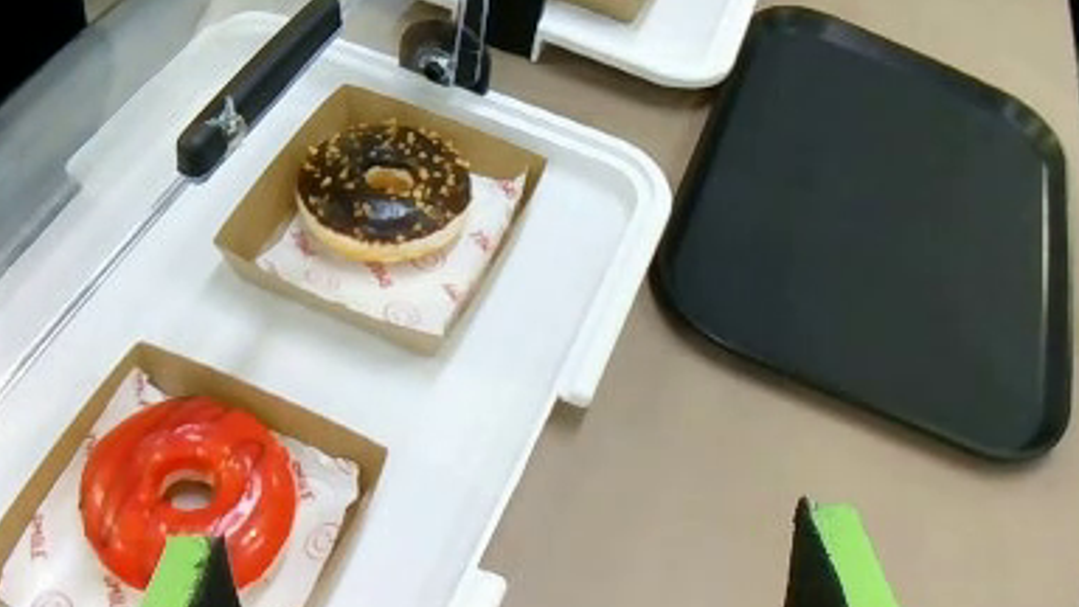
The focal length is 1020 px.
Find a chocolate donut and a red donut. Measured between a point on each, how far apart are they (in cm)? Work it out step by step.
Chocolate donut: pixel (383, 186), depth ≈ 54.1 cm
Red donut: pixel (195, 439), depth ≈ 41.5 cm
Difference across the image ≈ 13.4 cm
Depth difference = 54.1 - 41.5 = 12.6 cm
Straight-line distance = sqrt(difference across the image^2 + depth difference^2) = sqrt(13.4^2 + 12.6^2) = 18.4 cm
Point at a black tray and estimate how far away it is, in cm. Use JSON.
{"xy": [864, 243], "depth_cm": 58.9}
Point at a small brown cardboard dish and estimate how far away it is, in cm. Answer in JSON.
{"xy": [271, 206], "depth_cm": 52.8}
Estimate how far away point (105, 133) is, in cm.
34.3
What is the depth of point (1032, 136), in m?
0.68
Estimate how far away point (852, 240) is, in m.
0.59
